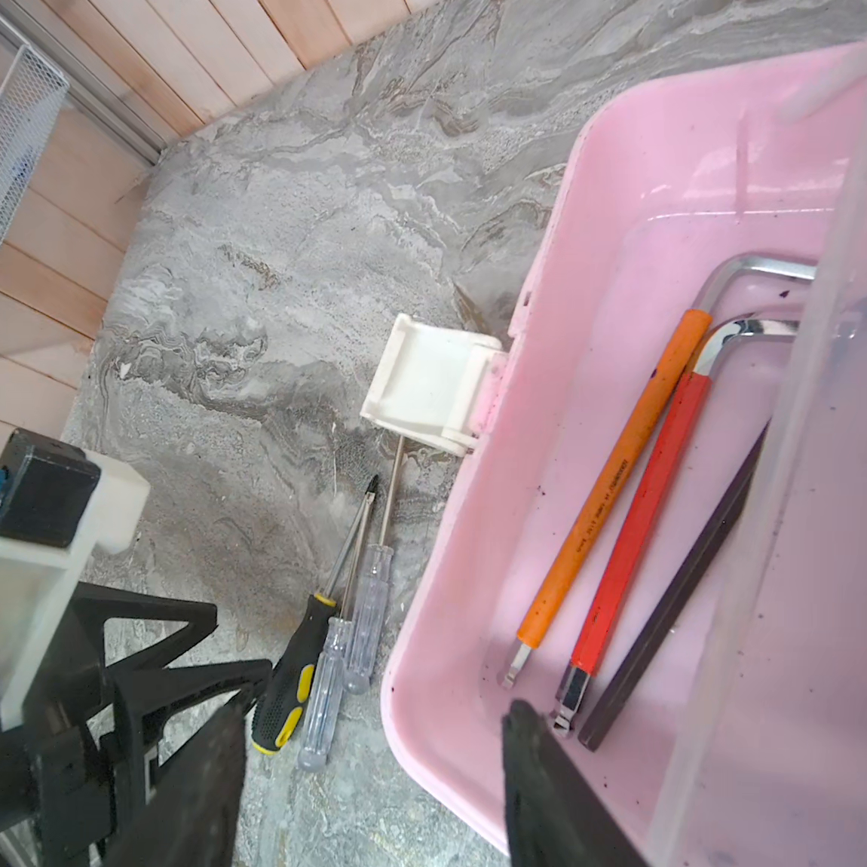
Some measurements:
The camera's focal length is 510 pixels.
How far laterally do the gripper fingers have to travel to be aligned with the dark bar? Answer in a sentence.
With respect to the gripper tips, the lateral displacement of the dark bar is 13.0 centimetres to the right.

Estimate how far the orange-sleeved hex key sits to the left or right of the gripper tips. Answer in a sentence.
With respect to the gripper tips, the lateral displacement of the orange-sleeved hex key is 11.2 centimetres to the right.

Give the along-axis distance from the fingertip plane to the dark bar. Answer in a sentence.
The gripper's remaining advance to be level with the dark bar is 9.2 centimetres.

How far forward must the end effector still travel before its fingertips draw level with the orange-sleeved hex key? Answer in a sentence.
Projected onto the approach axis, the distance from the fingertips to the orange-sleeved hex key comes to 12.8 centimetres.

